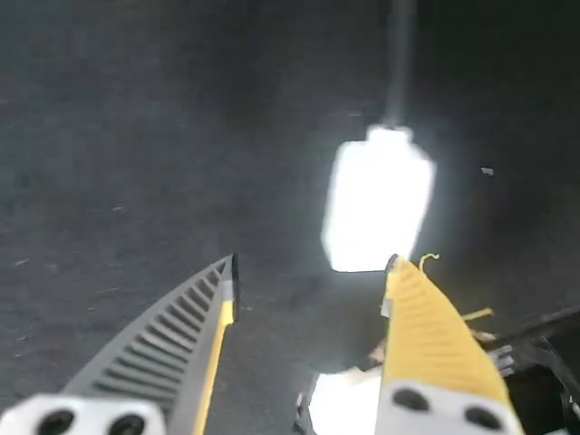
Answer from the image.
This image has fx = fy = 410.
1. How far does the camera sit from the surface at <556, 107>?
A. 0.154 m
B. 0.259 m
A. 0.154 m
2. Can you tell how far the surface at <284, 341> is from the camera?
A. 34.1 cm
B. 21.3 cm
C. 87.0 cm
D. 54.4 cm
B. 21.3 cm
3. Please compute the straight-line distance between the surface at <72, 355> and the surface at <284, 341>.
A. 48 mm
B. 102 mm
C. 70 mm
B. 102 mm
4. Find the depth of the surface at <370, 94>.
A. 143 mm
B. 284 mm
A. 143 mm
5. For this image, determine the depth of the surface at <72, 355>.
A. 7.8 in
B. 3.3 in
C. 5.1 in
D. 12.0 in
A. 7.8 in
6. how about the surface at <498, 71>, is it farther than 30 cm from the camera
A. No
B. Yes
A. No
